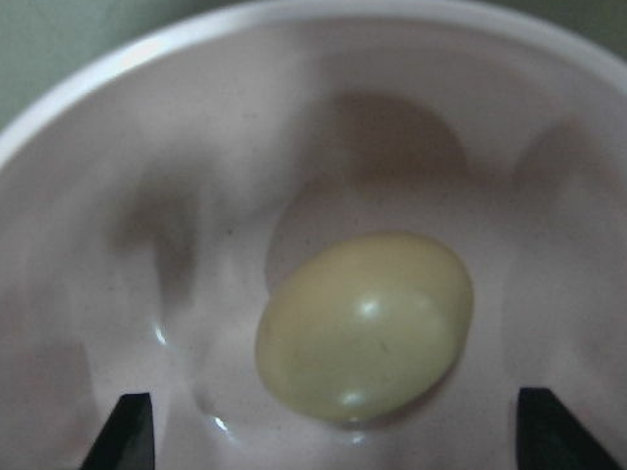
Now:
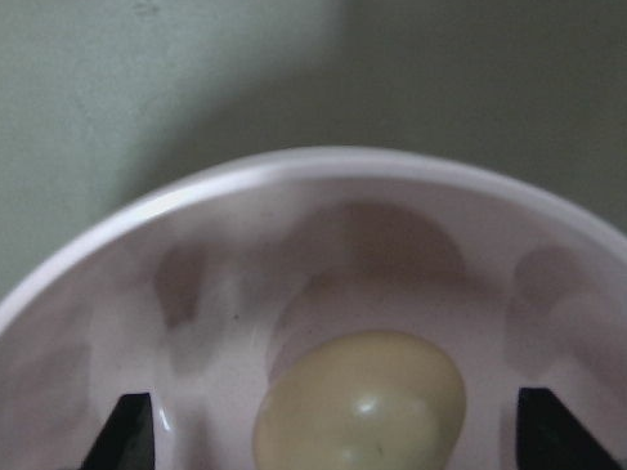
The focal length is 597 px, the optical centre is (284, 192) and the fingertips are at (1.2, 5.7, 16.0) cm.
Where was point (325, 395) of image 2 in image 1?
[325, 299]
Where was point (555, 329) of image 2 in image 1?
[565, 215]
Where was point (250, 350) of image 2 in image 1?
[247, 266]
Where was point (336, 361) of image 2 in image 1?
[335, 264]
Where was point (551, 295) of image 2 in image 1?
[560, 179]
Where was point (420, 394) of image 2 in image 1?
[425, 291]
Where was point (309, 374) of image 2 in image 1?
[308, 280]
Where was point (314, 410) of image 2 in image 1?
[315, 314]
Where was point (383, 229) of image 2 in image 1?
[375, 124]
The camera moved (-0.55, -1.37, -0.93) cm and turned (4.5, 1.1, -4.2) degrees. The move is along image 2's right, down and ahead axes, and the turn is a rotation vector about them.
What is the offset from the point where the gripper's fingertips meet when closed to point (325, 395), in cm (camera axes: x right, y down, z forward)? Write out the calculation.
In image 1: (325, 299)
Lens distortion: small
With the camera's turn undone = (325, 299) rotated by (-4.5, -1.1, 4.2) degrees = (304, 350)
Shift in y = 350 - 395 = -45 px
Pixels from centre = 350 - 192 = 158 px
Depth = (focal length * move down - pixels from centre * move ahead) / shift = (597 * (-1.37) - 158 * (-0.93)) / (-45) = (-817.89 - (-146.94)) / (-45) = -670.95 / (-45) = 14.9 cm
Right of the camera = (x - centre x) * depth / focal length = (325 - 284) * 14.9 / 597 = 1.0 cm
Down from the camera = (y - centre y) * depth / focal length = (395 - 192) * 14.9 / 597 = 5.1 cm
Offset = (right, down, depth) - fingertips = (1.0, 5.1, 14.9) - (1.2, 5.7, 16.0) = (-0.2, -0.6, -1.1) cm
Would closing now pinch that exact spot? yes
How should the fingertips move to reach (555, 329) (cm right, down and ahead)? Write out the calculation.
In image 1: (565, 215)
Lens distortion: small
With the camera's turn undone = (565, 215) rotated by (-4.5, -1.1, 4.2) degrees = (549, 282)
Shift in y = 282 - 329 = -47 px
Pixels from centre = 282 - 192 = 90 px
Depth = (focal length * move down - pixels from centre * move ahead) / shift = (597 * (-1.37) - 90 * (-0.93)) / (-47) = (-817.89 - (-83.7)) / (-47) = -734.19 / (-47) = 15.6 cm
Right of the camera = (x - centre x) * depth / focal length = (555 - 284) * 15.6 / 597 = 7.1 cm
Down from the camera = (y - centre y) * depth / focal length = (329 - 192) * 15.6 / 597 = 3.6 cm
Offset = (right, down, depth) - fingertips = (7.1, 3.6, 15.6) - (1.2, 5.7, 16.0) = (5.9, -2.1, -0.4) cm
Would closing now pinch that exact spot? no
